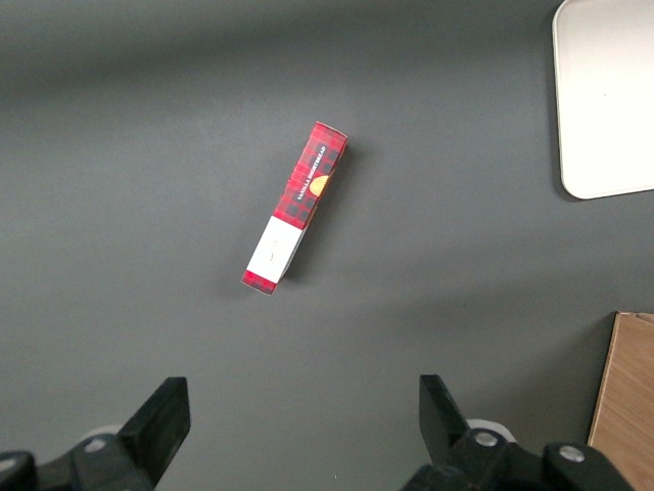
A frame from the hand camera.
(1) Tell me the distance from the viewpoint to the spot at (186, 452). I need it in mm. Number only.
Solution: 625
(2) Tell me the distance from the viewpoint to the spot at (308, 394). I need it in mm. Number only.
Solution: 591
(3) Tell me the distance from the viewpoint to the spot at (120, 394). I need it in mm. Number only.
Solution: 601
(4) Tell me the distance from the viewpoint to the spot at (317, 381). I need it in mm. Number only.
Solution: 586
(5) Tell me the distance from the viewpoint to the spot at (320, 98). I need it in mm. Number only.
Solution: 528
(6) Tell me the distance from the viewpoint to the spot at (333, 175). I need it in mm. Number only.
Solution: 554
